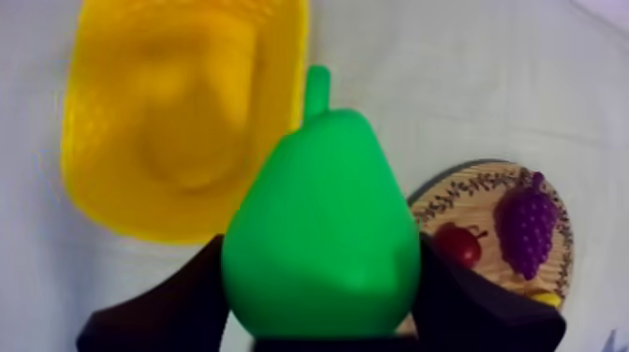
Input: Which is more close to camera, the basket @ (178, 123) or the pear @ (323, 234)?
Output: The pear
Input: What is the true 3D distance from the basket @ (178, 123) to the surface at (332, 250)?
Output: 29.7 centimetres
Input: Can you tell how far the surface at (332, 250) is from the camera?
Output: 10.2 centimetres
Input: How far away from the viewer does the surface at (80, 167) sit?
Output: 24.8 centimetres
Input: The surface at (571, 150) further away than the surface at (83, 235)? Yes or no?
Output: Yes
